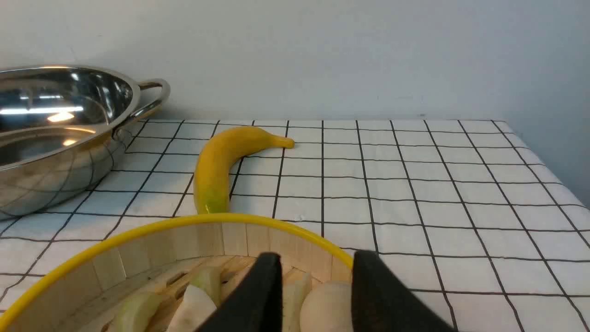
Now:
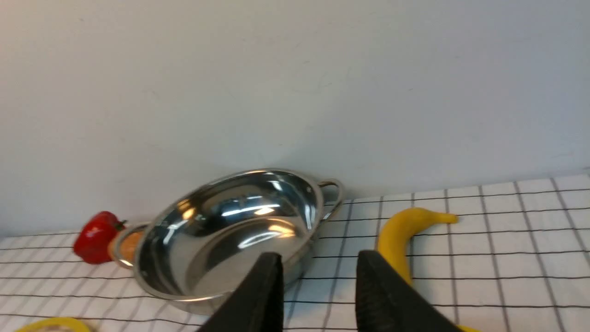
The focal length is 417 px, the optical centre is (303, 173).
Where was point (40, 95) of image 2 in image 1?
out of view
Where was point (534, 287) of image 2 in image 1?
[356, 206]
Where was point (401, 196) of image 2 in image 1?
[240, 121]
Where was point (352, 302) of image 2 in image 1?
[150, 216]
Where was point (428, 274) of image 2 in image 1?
[251, 191]
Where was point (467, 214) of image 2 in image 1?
[305, 142]
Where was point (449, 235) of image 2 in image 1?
[282, 158]
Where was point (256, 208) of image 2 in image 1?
[50, 112]
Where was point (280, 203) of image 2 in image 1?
[85, 105]
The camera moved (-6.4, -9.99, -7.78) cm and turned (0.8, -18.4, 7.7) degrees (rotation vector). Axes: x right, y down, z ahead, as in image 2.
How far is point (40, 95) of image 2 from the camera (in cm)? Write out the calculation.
Match in image 1: out of view, so can't triangulate
Depth by eye: about 72.1 cm
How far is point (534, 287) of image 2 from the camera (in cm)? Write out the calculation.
Match in image 1: (356, 206)
Lens distortion: small
Without the rotation = (356, 206) rotated by (-0.8, 18.4, -7.7) degrees = (508, 198)
Parallax in y = 198 - 287 = -89 px
Pixels from centre = 198 - 173 = 25 px
Depth = (focal length * move down - pixels from centre * move ahead) / parallax = (417 * (-9.99) - 25 * (-7.78)) / (-89) = (-4165.83 - (-194.5)) / (-89) = -3971.33 / (-89) = 44.6 cm
